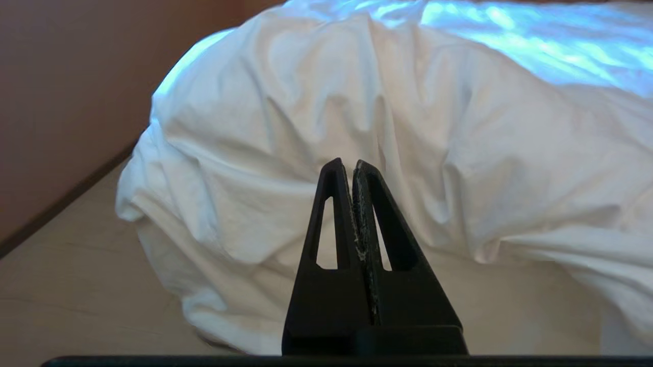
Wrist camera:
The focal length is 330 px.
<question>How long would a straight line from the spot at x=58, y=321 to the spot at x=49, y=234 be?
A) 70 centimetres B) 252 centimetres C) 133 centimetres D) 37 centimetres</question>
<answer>D) 37 centimetres</answer>
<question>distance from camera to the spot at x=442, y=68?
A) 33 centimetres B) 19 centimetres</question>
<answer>A) 33 centimetres</answer>
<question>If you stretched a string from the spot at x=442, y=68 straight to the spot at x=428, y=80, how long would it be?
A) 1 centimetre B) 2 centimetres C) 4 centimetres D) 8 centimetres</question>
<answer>B) 2 centimetres</answer>
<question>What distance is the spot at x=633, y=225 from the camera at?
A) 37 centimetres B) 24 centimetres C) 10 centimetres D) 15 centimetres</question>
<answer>B) 24 centimetres</answer>
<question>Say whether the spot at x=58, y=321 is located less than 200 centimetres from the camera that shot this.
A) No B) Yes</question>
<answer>B) Yes</answer>
